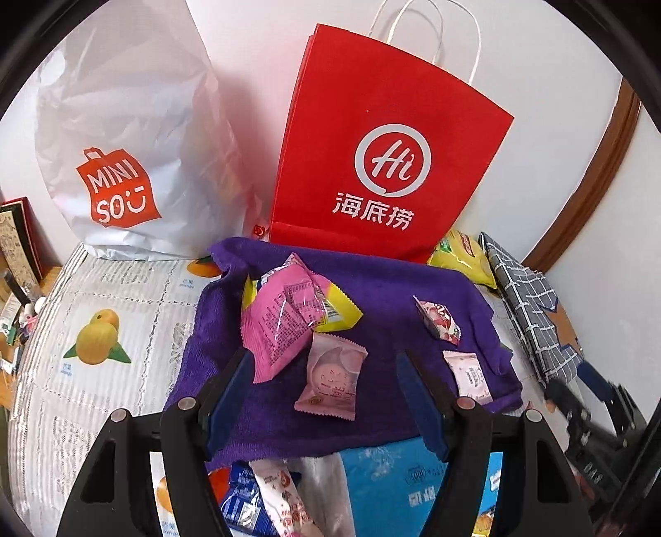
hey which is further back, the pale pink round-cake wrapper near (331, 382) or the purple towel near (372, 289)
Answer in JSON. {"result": "purple towel"}
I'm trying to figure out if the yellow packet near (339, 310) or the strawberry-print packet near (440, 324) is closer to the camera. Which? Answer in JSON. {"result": "yellow packet"}
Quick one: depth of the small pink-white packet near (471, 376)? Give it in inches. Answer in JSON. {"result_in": 9.4}
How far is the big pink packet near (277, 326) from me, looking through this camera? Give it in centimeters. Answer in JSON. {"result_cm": 19.2}
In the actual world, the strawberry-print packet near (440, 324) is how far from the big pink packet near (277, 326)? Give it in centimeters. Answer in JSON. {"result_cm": 18.7}
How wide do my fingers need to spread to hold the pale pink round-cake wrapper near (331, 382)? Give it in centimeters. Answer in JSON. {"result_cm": 4.2}
